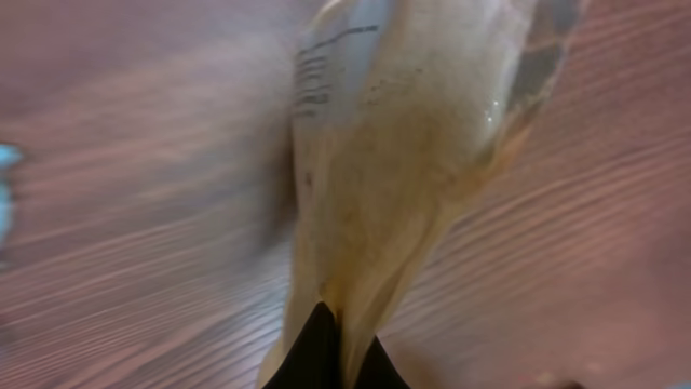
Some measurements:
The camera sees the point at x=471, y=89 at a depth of 24.2 centimeters.
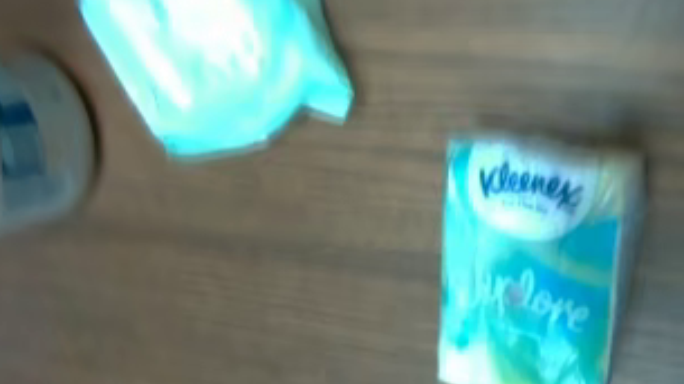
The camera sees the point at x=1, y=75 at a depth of 26.8 centimeters.
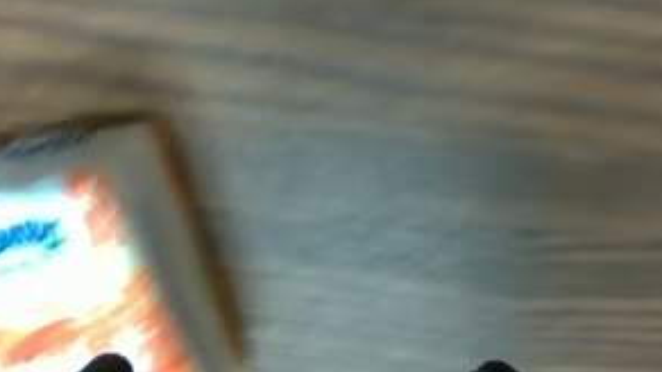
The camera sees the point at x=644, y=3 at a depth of 13.4 centimeters.
